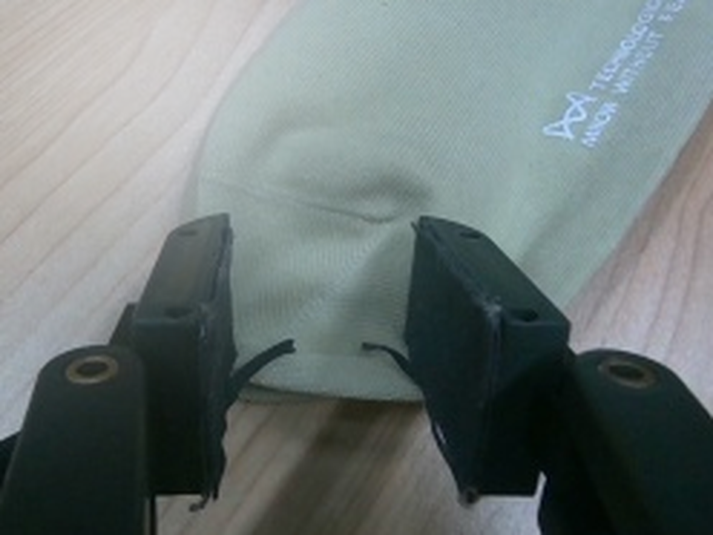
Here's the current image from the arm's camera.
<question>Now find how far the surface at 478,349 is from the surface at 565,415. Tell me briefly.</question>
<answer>Straight line: 11 millimetres.</answer>
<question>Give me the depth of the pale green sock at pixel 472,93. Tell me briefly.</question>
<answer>Close to 118 millimetres.</answer>
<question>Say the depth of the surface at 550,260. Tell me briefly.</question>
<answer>106 millimetres, roughly.</answer>
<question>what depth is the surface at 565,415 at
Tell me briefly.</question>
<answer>72 millimetres or so.</answer>
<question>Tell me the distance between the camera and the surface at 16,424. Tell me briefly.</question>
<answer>About 101 millimetres.</answer>
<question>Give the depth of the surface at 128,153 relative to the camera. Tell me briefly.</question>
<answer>It's 123 millimetres away.</answer>
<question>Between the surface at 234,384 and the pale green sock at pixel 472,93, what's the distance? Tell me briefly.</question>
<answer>The distance is about 68 millimetres.</answer>
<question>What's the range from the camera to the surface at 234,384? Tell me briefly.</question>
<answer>Approximately 98 millimetres.</answer>
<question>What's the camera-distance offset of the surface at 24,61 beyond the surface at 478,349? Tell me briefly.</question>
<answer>52 millimetres, approximately.</answer>
